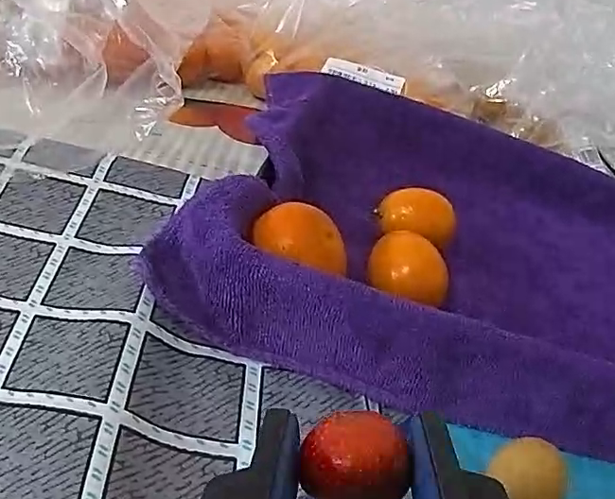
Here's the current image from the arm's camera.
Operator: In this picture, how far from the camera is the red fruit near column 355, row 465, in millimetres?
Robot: 104 mm
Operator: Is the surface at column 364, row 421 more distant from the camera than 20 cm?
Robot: No
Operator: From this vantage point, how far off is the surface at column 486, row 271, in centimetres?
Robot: 27.2 cm
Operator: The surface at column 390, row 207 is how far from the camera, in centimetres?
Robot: 25.9 cm
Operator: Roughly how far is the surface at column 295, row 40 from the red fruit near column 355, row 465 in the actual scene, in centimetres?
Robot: 34.4 cm
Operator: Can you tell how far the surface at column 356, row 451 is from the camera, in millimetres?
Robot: 105 mm
